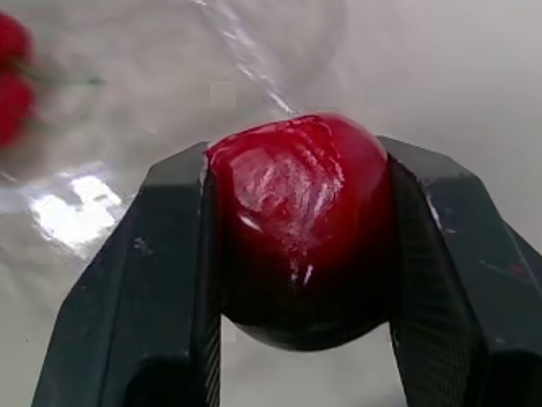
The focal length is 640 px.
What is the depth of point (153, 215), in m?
0.075
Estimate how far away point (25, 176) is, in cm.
26.0
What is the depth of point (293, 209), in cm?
7.9
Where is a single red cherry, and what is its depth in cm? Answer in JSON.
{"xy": [301, 227], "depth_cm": 7.8}
